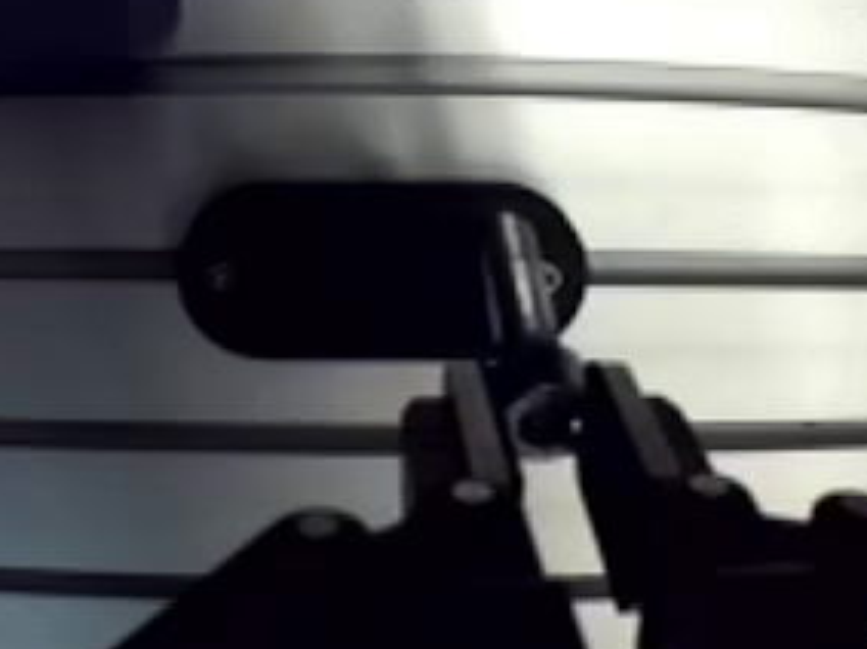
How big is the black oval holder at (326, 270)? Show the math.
Physical size ≈ 10.4 cm
Edges: (176, 270), (586, 270)
Size in the image = 586 − 176 = 410 px
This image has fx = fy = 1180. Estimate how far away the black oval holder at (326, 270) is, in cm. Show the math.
Depth = focal length × physical size ÷ size in the image = 1180 × 10.4 ÷ 410 = 29.9 cm
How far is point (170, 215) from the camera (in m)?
0.301
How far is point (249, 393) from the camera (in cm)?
31.7
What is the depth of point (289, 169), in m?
0.298
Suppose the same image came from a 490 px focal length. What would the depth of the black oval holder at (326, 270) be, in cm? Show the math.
Depth = focal length × physical size ÷ size in the image = 490 × 10.4 ÷ 410 = 12.4 cm
